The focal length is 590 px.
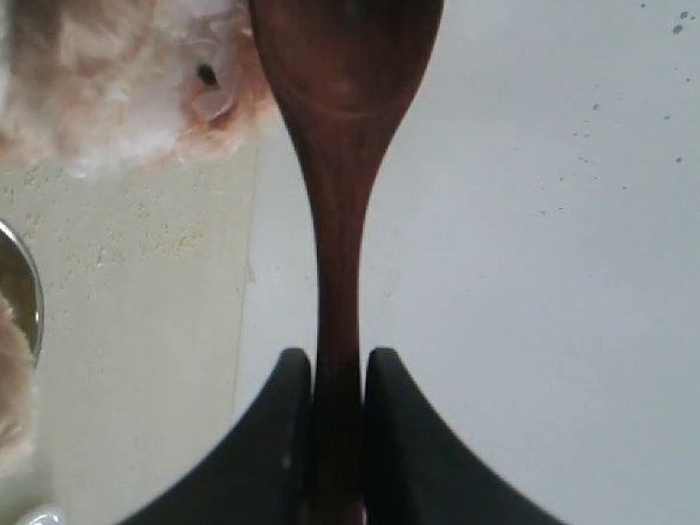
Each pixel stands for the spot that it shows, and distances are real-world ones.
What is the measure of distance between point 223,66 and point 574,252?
0.421m

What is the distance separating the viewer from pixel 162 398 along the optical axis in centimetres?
50.5

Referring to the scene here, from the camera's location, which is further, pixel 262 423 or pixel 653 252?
pixel 653 252

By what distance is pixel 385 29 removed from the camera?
0.361 ft

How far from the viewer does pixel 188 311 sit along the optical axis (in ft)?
1.663

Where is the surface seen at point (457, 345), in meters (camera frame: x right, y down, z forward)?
(0.099, 0.076, 0.551)

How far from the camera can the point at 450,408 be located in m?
0.576

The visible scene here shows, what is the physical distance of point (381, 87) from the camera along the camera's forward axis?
0.109 m

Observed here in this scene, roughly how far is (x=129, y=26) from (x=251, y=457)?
0.064 m

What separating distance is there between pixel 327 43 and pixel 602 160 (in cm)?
40.6

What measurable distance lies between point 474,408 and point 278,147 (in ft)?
1.006

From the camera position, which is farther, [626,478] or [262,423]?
[626,478]

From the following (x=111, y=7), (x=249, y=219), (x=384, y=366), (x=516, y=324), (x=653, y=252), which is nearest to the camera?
(x=111, y=7)

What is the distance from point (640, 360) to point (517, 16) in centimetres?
29.5

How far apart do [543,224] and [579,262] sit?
43 mm

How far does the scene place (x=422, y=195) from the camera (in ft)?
1.687

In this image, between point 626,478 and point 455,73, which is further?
point 626,478

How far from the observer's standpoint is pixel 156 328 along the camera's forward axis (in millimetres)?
464

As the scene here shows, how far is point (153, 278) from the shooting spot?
1.444 feet

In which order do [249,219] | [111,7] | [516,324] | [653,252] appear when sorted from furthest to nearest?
[249,219]
[516,324]
[653,252]
[111,7]

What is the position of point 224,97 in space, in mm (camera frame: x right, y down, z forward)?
(-28, -37, 131)

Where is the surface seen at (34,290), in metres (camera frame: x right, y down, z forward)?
(-0.131, 0.011, 0.245)

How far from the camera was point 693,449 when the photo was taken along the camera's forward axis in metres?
0.506
